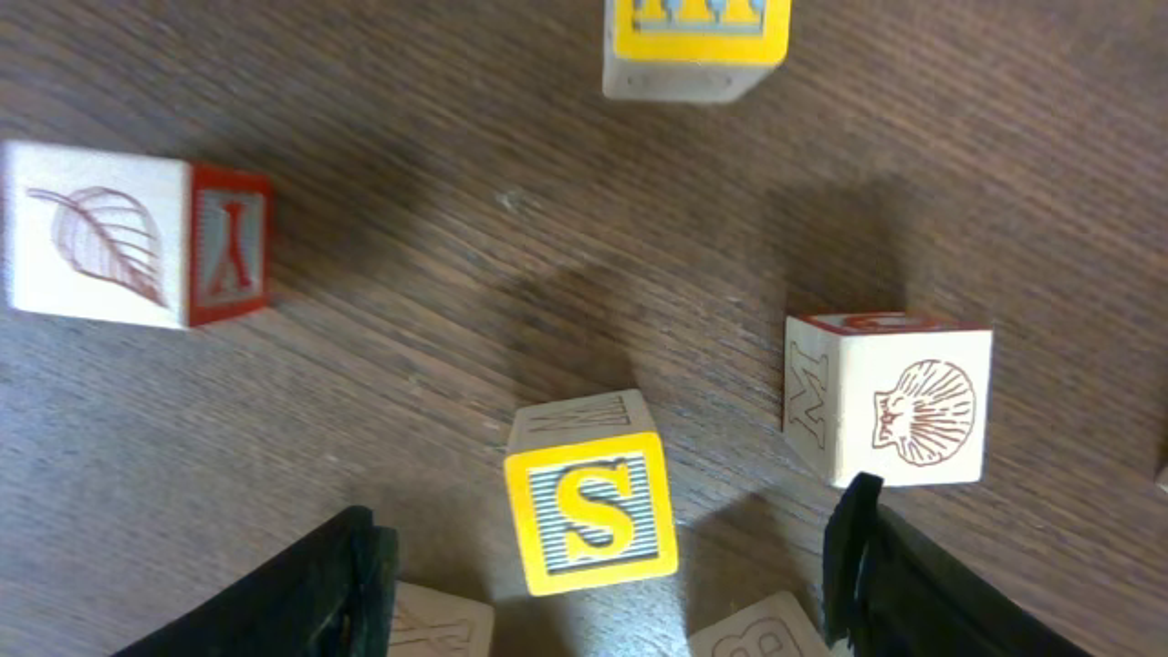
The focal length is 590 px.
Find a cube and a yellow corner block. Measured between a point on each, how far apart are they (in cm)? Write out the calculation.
Cube: pixel (886, 398), depth: about 11.0 cm
Yellow corner block: pixel (667, 30), depth: about 9.8 cm
Offset across the image: about 7.6 cm
Depth offset = 11.0 - 9.8 = 1.2 cm
Total distance = sqrt(offset across the image^2 + depth offset^2) = sqrt(7.6^2 + 1.2^2) = 7.7 cm
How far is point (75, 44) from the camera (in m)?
0.127
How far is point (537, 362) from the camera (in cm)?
13.9
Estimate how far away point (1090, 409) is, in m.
0.144
